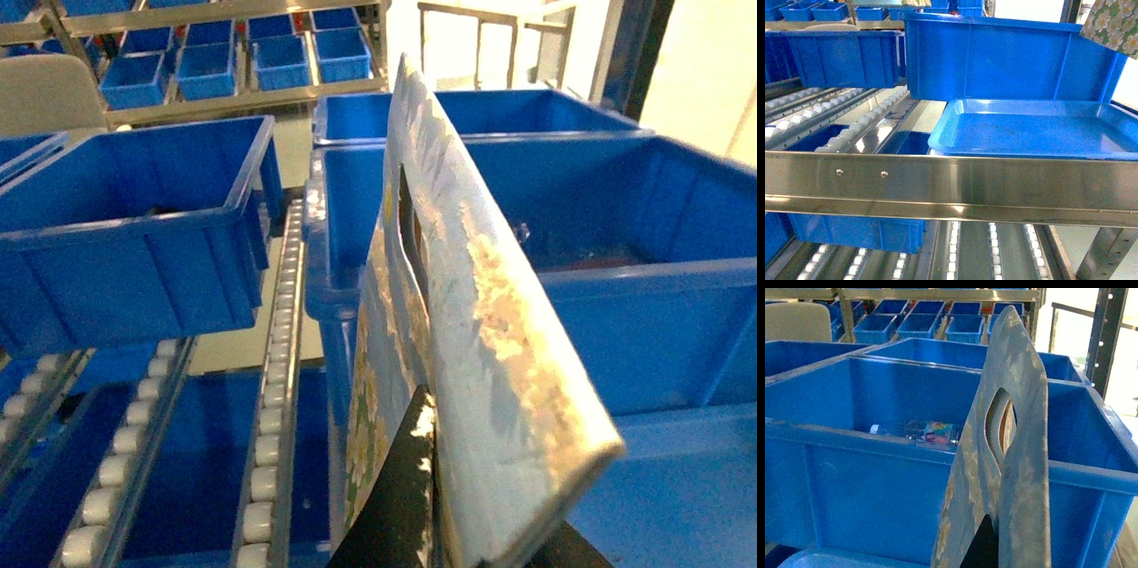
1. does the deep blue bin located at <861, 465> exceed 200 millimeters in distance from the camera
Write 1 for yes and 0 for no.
1
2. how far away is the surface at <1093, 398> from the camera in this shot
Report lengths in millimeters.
525 millimeters
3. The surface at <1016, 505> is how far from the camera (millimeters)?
72 millimeters
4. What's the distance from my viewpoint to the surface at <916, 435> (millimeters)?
623 millimeters
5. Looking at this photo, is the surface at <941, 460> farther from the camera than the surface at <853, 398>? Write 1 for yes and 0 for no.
0
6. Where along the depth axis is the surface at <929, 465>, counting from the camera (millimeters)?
314 millimeters
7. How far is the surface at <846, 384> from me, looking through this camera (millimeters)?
654 millimeters
